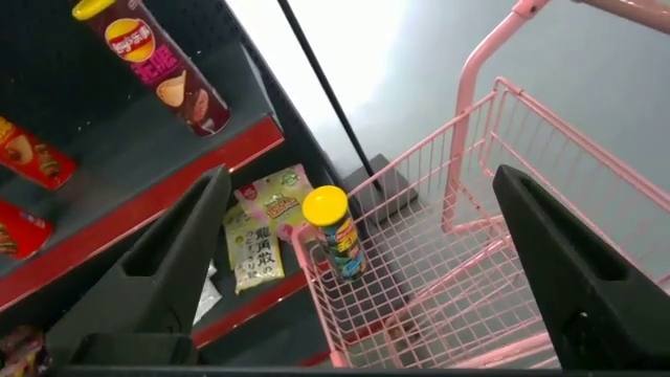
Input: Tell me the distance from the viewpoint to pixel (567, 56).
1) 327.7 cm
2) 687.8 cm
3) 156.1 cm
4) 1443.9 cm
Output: 3
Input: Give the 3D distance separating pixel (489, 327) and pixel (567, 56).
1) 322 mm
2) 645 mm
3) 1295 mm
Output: 3
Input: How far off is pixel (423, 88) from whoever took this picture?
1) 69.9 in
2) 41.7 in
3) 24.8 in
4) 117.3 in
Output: 1
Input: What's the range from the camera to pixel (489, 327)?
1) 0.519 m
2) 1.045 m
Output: 2
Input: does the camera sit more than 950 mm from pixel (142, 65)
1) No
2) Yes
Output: 1
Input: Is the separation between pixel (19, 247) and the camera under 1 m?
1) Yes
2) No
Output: 1
